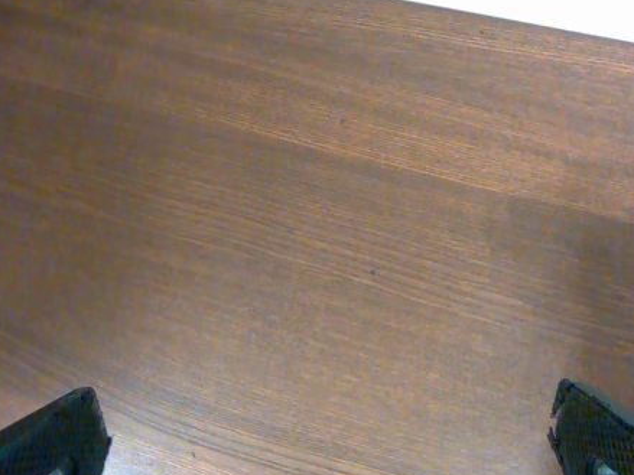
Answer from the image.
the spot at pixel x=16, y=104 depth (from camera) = 46 centimeters
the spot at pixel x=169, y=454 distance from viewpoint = 40 centimeters
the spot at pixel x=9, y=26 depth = 48 centimeters
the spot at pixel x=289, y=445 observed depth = 38 centimeters
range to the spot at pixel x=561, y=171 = 38 centimeters
